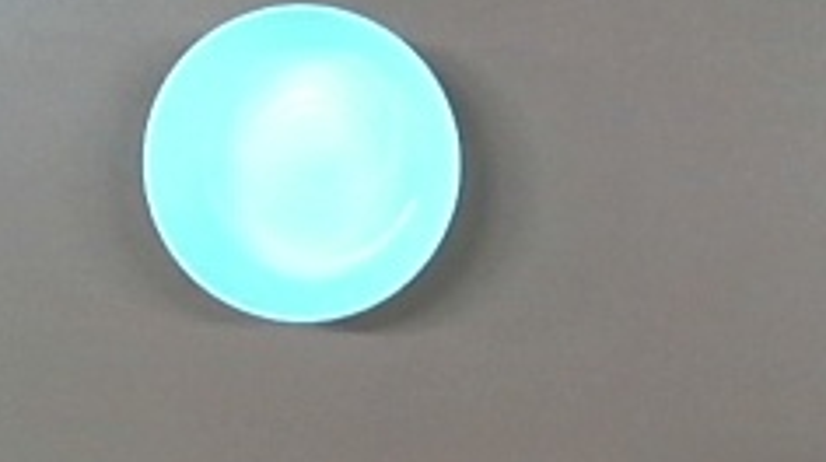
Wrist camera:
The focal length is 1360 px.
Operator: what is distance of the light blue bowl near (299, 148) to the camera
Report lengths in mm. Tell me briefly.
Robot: About 550 mm.
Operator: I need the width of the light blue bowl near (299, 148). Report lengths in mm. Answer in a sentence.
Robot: That'd be about 121 mm.
